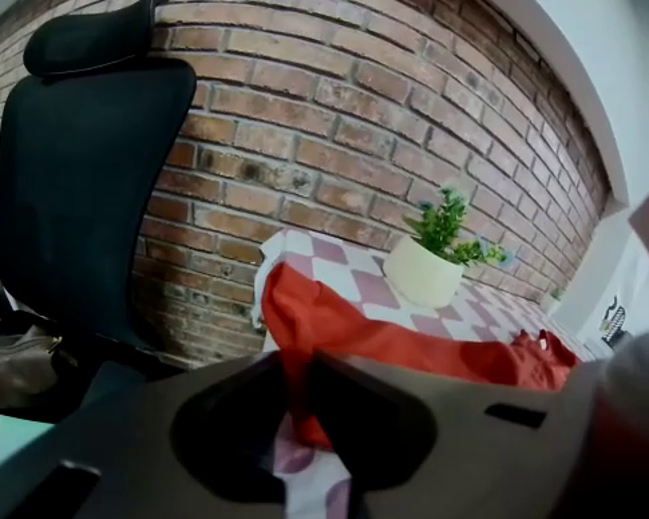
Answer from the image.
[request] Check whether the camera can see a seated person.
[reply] nope
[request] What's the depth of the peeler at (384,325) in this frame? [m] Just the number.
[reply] no peeler in view
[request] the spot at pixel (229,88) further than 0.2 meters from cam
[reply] yep
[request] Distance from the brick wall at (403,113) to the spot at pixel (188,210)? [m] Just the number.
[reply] 0.479
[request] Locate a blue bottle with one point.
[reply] not visible
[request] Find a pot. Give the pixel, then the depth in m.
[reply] (423,278), 0.285 meters
